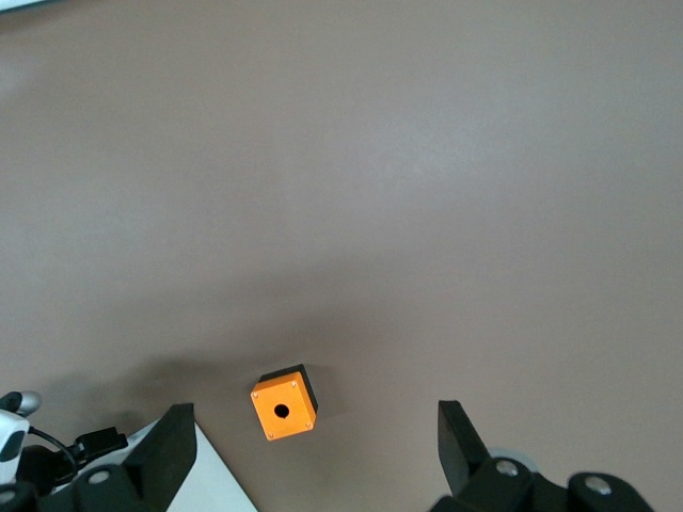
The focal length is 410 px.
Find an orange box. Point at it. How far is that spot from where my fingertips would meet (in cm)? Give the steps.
Where the fingertips would meet: at (317, 407), depth ~ 16.4 cm
Orange box: at (285, 404), depth ~ 61.3 cm
Forward = object depth - fingertip depth = 61.3 - 16.4 = 44.9 cm
Right of the fingertips ~ -7.7 cm
Down from the fingertips ~ 15.9 cm
Straight-line distance = sqrt(forward**2 + right**2 + down**2) = sqrt(44.9**2 + (-7.7)**2 + 15.9**2) = 48.3 cm
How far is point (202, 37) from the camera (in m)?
0.59
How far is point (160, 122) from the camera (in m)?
0.61
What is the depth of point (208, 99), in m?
0.60
